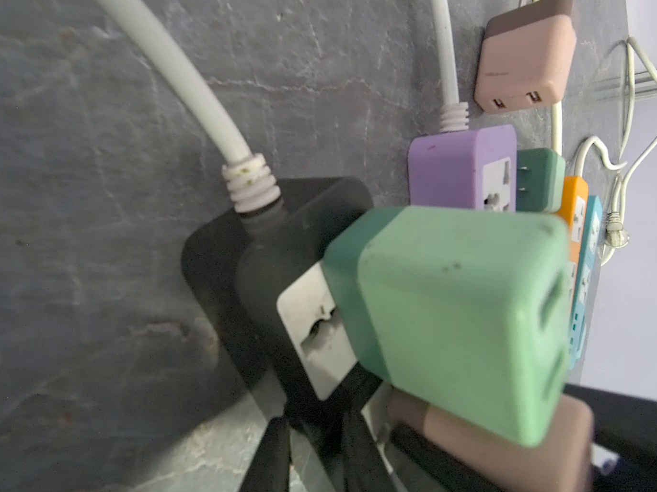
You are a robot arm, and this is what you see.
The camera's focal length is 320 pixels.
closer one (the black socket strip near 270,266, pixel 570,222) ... The black socket strip near 270,266
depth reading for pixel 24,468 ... 6.8 cm
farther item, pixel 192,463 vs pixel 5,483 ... Pixel 192,463
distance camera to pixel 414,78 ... 15.6 cm
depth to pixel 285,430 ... 8.3 cm
